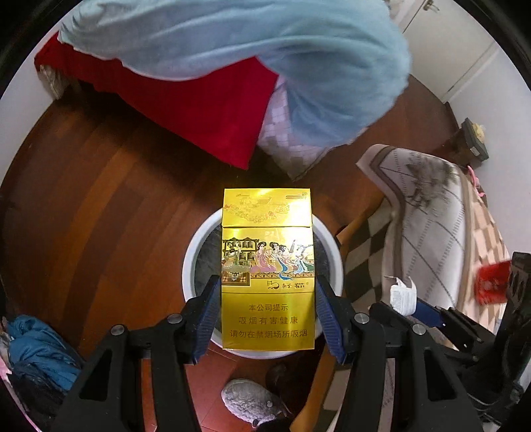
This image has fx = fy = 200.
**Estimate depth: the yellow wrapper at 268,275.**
11.3cm

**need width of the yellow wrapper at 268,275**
5.3cm

